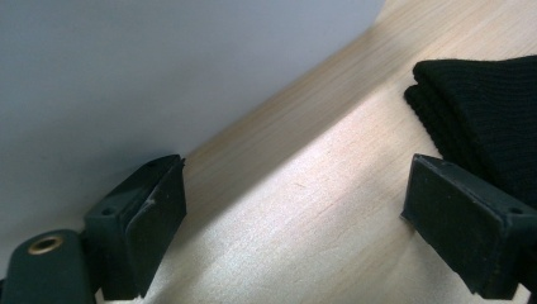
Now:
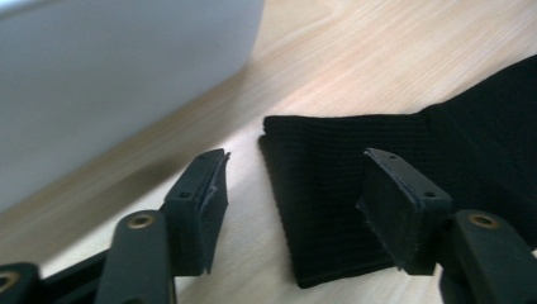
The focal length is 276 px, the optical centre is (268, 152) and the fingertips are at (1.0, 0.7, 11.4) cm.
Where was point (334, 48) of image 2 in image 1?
[461, 2]
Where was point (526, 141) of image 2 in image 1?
out of view
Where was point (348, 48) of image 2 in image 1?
[476, 1]
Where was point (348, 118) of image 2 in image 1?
[510, 61]
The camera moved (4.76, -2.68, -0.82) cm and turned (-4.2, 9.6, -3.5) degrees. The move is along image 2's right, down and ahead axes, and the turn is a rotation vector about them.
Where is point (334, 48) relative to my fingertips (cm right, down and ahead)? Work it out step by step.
Same point in image 1: (461, 2)
Lens distortion: small
Corrected for the turn = (461, 2) rotated by (4.2, -9.6, 3.5) degrees = (413, 1)
Disparity in x = 413 - 334 = 79 px
Pixels from centre = 413 - 268 = 145 px
Depth = (focal length * move right - pixels from centre * move ahead) / disparity = (276 * 4.76 - 145 * (-0.82)) / 79 = (1313.76 - (-118.9)) / 79 = 1432.66 / 79 = 18.1 cm
Right of the camera = (x - centre x) * depth / focal length = (334 - 268) * 18.1 / 276 = 4.3 cm
Down from the camera = (y - centre y) * depth / focal length = (48 - 152) * 18.1 / 276 = -6.8 cm
From the fingertips = (right, down, depth) - fingertips = (4.3, -6.8, 18.1) - (1.0, 0.7, 11.4) = (3.3, -7.5, 6.7) cm
Would closing now pinch that exact spot? no
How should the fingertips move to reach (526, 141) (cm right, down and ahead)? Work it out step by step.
Same point in image 1: out of view, so can't triangulate
Depth by eye ≈ 17.5 cm
Right of the camera = (x - centre x) * depth / focal length = (526 - 268) * 17.5 / 276 = 16.4 cm
Down from the camera = (y - centre y) * depth / focal length = (141 - 152) * 17.5 / 276 = -0.7 cm
From the fingertips = (right, down, depth) - fingertips = (16.4, -0.7, 17.5) - (1.0, 0.7, 11.4) = (15.4, -1.4, 6.1) cm
Would closing now pinch that exact spot? no
